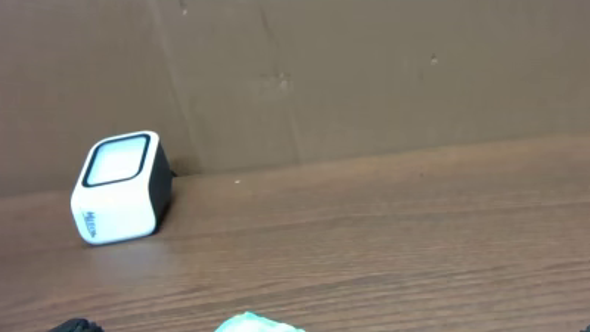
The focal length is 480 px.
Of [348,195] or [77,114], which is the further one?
[77,114]

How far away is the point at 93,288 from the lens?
49.2 cm

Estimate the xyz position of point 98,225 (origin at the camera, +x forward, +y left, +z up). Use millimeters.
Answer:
(560, 218, -66)

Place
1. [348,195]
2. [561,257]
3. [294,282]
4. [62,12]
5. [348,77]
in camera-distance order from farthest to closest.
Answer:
[62,12], [348,77], [348,195], [294,282], [561,257]

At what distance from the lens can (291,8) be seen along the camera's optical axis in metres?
0.58

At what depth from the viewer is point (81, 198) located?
0.56 metres

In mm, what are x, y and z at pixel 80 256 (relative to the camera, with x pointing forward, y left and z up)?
(561, 237, -101)

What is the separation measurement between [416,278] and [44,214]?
0.55m

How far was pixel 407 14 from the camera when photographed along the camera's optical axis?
0.55 metres

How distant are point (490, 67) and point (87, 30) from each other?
1.696 ft

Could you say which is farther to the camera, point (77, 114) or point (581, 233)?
point (77, 114)

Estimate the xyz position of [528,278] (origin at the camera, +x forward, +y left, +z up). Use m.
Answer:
(0.354, -0.183, -0.088)

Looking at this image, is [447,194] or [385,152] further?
[385,152]

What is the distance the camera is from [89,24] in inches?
25.69

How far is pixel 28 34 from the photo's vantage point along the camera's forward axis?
2.233ft

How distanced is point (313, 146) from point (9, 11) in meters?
0.44

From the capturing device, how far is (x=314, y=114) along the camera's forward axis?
632 millimetres

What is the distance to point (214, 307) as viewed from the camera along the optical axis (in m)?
0.42

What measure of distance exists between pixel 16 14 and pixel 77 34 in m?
0.09

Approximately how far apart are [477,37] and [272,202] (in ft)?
1.02

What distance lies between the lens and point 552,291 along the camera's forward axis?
1.100ft

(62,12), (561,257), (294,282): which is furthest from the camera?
(62,12)

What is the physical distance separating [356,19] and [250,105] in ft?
0.59
